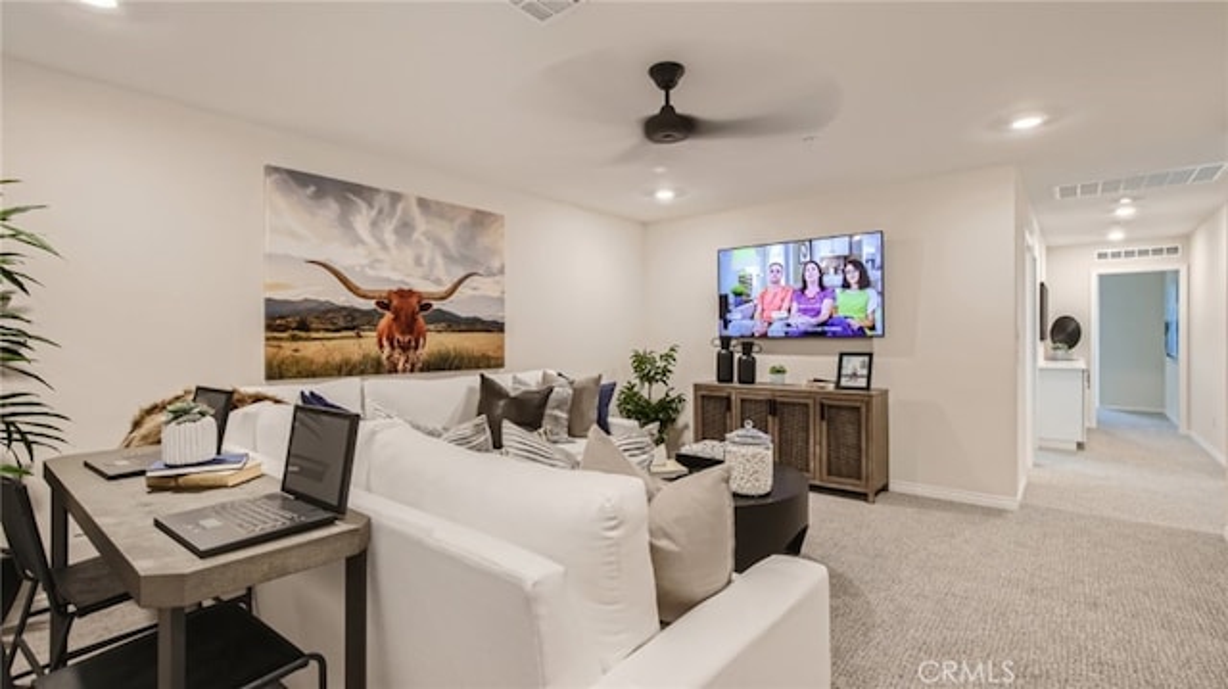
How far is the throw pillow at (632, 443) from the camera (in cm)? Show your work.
Edge pixels: (649, 424), (649, 472)
Real size ≈ 20.9 cm
Size in the image = 472 - 424 = 48 px
Focal length ≈ 580 px
Depth = focal length * real size / size in the image = 580 * 20.9 / 48 = 252.5 cm
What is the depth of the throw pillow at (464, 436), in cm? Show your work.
Edge pixels: (440, 437), (492, 437)
Real size ≈ 19.3 cm
Size in the image = 492 - 440 = 52 px
Depth = focal length * real size / size in the image = 580 * 19.3 / 52 = 215.3 cm
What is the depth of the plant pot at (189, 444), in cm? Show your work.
Edge pixels: (160, 440), (217, 440)
Real size ≈ 17.0 cm
Size in the image = 217 - 160 = 57 px
Depth = focal length * real size / size in the image = 580 * 17.0 / 57 = 173.0 cm
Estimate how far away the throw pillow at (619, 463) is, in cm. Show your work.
Edge pixels: (585, 442), (655, 495)
Real size ≈ 24.1 cm
Size in the image = sqrt((655 - 585)^2 + (495 - 442)^2) = 88 px
Depth = focal length * real size / size in the image = 580 * 24.1 / 88 = 158.8 cm
